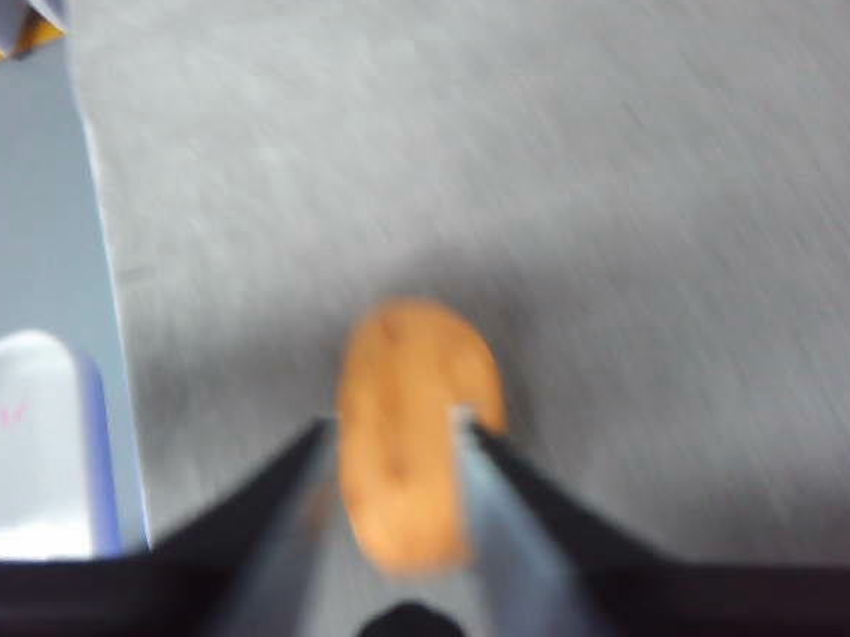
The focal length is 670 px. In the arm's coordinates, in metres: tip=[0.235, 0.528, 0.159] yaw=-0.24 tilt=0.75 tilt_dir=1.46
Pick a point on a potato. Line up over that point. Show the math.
Potato: pixel (415, 431)
Going straight down, the gripper lands at: (432, 482)
Offset right in the image ~ -0.006 m
Offset up in the image ~ 0.016 m
Image right, in the arm's axes = (cos(yaw), sin(yaw)) = (cos(-0.24), sin(-0.24)) = (0.971, -0.238)
Image up, in the arm's axes = (-sin(yaw), cos(yaw)) = (0.238, 0.971)
Move = offset right * image right + offset up * image up = -0.006 * (0.971, -0.238) + 0.016 * (0.238, 0.971) = (-0.002, 0.017) m
Target = tip + move = (0.235, 0.528) + (-0.002, 0.017) = (0.233, 0.545) m
Length of the move = sqrt((-0.002)**2 + 0.017**2) = 0.017 m
Lined up to begin with (within 0.02 m)? 0.017 < 0.02, so yes
